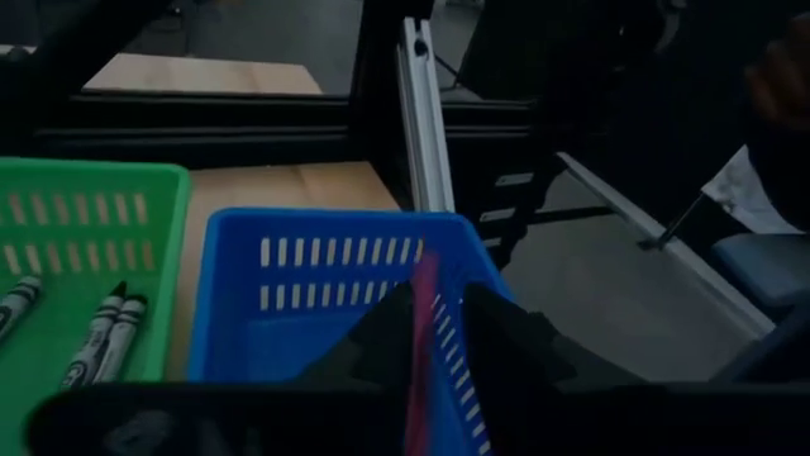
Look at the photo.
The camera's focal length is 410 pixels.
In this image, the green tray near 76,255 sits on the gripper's left.
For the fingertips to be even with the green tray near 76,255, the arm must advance 6.4cm.
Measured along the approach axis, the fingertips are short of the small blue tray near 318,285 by 7.1cm.
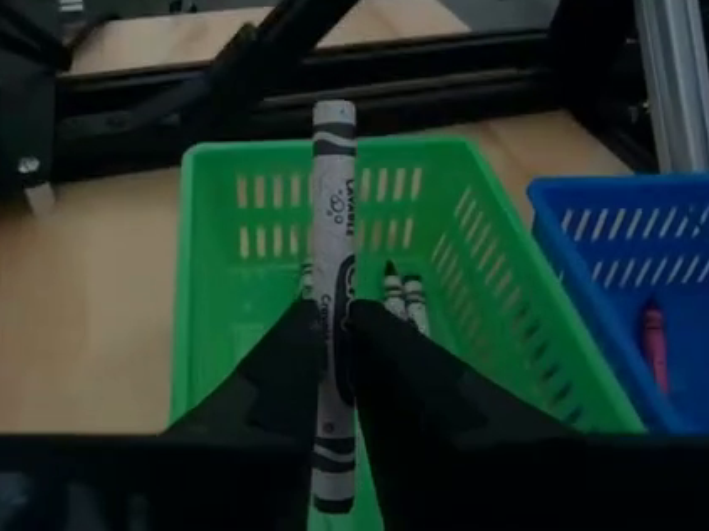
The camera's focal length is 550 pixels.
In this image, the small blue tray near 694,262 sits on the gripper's right.
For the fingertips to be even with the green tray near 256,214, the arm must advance 10.8cm.
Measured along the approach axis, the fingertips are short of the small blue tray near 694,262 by 10.4cm.
